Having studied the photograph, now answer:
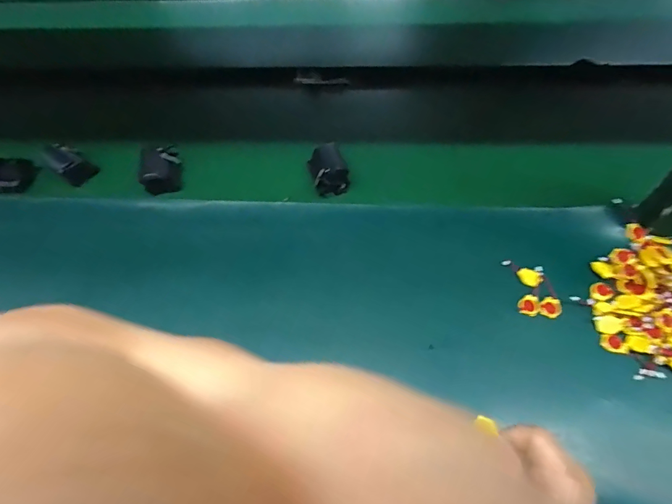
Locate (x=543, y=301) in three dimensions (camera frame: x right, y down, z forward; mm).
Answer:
(243, 58, 438)

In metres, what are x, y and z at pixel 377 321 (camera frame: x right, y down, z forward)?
(0.050, 0.085, 0.458)

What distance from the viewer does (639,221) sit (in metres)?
0.47

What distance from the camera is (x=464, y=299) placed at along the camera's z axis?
1.454 feet

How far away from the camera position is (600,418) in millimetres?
386

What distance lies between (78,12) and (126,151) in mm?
810

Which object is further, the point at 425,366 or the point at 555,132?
the point at 555,132

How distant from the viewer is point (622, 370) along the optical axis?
15.69 inches

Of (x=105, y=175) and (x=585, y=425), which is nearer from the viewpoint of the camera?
(x=585, y=425)

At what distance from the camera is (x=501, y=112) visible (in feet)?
2.42

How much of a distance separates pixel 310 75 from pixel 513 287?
0.52 meters

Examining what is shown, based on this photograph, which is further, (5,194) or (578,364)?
(5,194)

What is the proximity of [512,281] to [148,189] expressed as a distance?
51.6 cm

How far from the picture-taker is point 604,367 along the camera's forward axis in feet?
1.32

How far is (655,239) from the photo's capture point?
0.46 m

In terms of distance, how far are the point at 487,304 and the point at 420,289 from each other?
0.254ft

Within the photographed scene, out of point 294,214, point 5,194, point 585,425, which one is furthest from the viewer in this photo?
point 5,194

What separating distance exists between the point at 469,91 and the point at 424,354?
0.55 metres

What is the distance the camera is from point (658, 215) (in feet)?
1.48

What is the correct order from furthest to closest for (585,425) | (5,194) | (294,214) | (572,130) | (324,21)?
(324,21), (572,130), (5,194), (294,214), (585,425)

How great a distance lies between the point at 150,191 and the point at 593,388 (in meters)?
0.62

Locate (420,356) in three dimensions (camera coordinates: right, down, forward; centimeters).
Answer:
(9.9, 12.2, 43.7)

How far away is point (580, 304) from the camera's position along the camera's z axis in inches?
16.93
